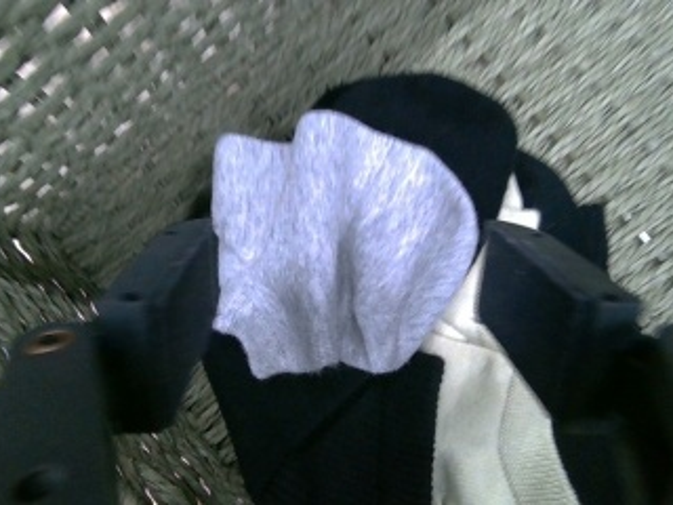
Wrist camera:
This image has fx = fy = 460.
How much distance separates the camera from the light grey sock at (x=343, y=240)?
5.4 in.
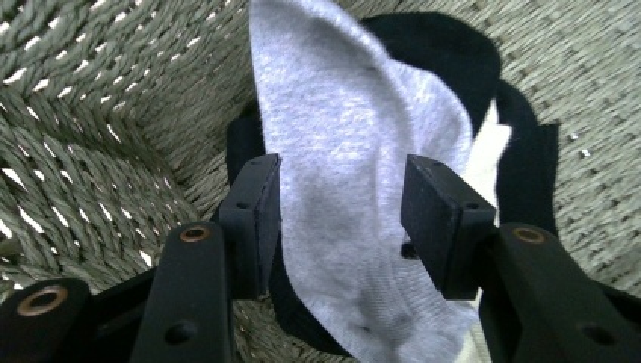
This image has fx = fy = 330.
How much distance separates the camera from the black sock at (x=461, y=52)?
5.5 in.
